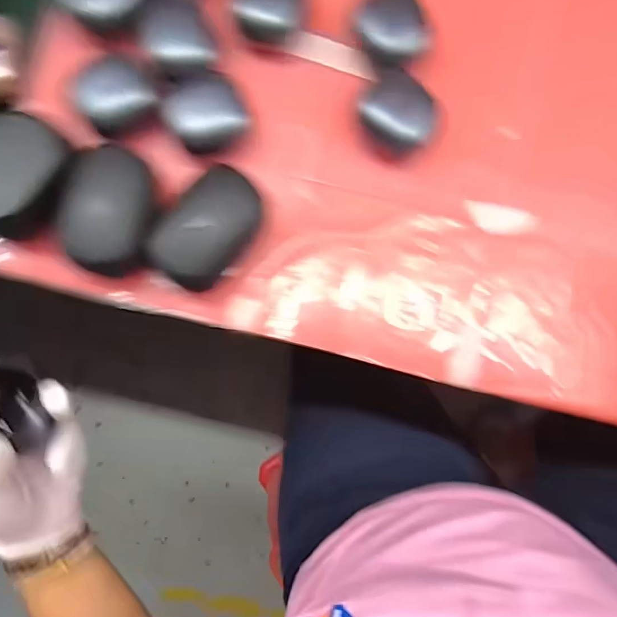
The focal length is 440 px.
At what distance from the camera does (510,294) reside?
324 millimetres

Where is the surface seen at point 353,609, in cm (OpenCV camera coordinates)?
(2.5, 17.2, 23.5)

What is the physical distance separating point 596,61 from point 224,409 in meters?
0.875

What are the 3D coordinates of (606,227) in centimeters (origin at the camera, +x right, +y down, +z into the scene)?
(21.5, -5.6, 32.8)

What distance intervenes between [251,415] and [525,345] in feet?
2.546

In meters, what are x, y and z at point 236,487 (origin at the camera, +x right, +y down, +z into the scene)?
(-0.170, 0.421, 0.992)

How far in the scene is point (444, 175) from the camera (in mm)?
328

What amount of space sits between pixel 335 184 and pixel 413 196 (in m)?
0.056

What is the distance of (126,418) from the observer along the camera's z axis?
3.267ft

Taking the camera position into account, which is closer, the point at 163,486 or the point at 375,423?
the point at 375,423

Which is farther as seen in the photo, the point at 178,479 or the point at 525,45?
the point at 178,479

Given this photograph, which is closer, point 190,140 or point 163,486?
point 190,140

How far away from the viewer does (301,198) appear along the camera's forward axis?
0.328m

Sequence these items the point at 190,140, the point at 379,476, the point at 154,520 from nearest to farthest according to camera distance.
1. the point at 190,140
2. the point at 379,476
3. the point at 154,520

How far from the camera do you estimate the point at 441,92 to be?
13.31 inches

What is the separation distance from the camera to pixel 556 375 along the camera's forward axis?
31.7cm

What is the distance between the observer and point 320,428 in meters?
0.530

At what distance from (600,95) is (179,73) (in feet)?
0.994

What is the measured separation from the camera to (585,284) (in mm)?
318

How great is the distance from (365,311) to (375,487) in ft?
0.878

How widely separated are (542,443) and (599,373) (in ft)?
1.568

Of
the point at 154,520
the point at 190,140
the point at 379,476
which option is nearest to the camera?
the point at 190,140

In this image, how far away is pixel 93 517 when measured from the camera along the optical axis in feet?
3.095
